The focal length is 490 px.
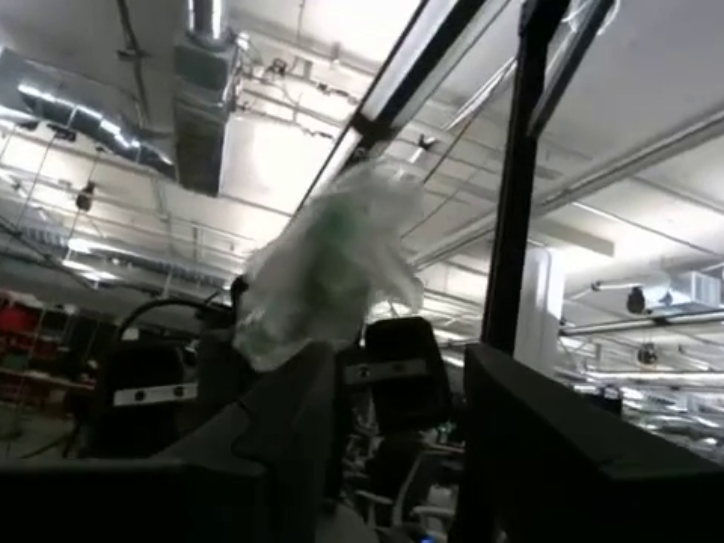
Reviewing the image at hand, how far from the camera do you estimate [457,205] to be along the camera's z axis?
12.123 feet

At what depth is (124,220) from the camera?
4755mm

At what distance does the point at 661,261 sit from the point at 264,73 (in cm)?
345.6

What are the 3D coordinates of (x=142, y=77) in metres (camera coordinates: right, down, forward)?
(-1.362, -1.202, 3.001)

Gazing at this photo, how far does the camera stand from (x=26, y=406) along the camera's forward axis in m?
4.10

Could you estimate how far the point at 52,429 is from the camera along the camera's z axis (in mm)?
4127

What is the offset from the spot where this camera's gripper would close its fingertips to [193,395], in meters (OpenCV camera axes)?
(-0.098, 0.046, 0.146)

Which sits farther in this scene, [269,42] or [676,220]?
[676,220]

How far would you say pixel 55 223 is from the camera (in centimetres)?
466.6

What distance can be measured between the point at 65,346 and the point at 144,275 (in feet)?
3.17

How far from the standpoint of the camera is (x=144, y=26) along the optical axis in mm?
2632

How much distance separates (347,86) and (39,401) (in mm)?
3744

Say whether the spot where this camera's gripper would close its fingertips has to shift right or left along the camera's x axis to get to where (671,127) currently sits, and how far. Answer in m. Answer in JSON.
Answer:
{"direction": "right", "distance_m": 1.688}

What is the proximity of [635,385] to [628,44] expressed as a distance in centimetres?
404.0

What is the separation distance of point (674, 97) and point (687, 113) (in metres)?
0.16

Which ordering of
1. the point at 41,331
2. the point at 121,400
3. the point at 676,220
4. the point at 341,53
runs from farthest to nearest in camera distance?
the point at 41,331
the point at 676,220
the point at 341,53
the point at 121,400

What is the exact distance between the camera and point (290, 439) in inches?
2.61

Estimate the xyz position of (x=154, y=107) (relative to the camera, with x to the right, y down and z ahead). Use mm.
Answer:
(-1396, -1100, 3258)

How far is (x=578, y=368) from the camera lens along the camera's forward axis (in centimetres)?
509.9

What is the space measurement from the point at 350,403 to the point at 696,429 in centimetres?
637.8

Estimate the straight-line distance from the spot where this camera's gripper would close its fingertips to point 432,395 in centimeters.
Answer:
16.7

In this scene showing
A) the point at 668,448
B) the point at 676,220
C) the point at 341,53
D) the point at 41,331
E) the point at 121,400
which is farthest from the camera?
the point at 41,331

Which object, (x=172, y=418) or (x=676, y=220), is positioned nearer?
(x=172, y=418)

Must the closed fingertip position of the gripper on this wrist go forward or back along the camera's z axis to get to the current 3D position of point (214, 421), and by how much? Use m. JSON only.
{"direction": "back", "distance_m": 0.040}

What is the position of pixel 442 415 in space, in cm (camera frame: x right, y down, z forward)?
(4.3, 7.7, 26.2)

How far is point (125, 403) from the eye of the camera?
251 millimetres

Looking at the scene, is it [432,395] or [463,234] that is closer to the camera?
[432,395]
